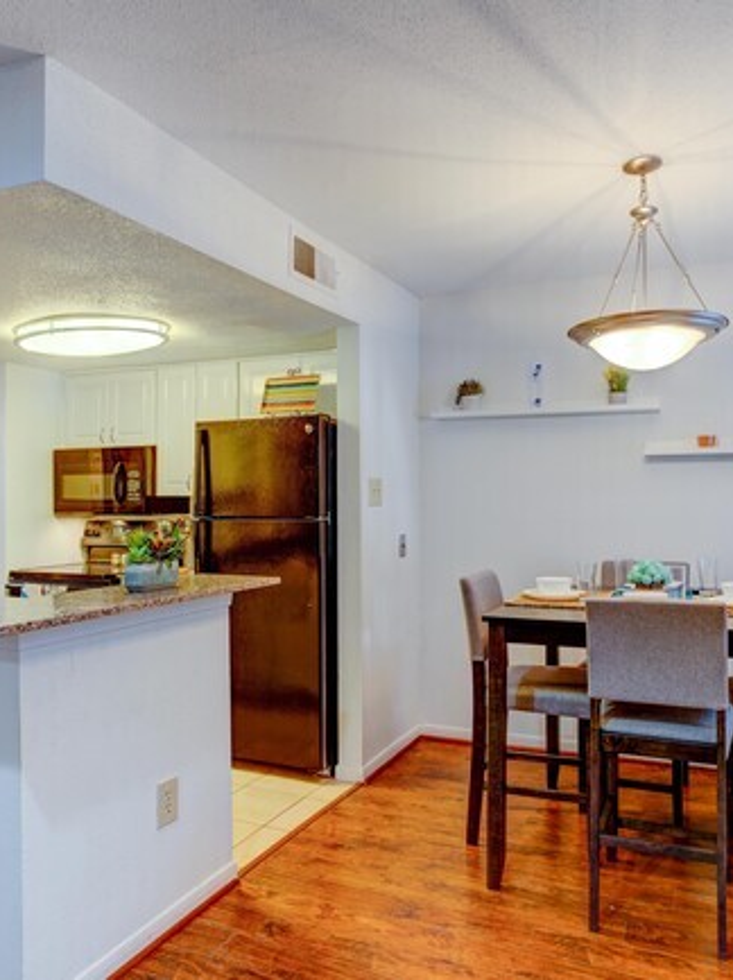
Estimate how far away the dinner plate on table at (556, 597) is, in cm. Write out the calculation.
Edge pixels: (520, 596), (583, 597)
Actual span ≈ 23.4 cm
Apparent span = √((583 − 520)² + (597 − 596)²) = 63 px
Focal length ≈ 780 px
Distance from the camera = focal length × actual span ÷ apparent span = 780 × 23.4 ÷ 63 = 289.7 cm
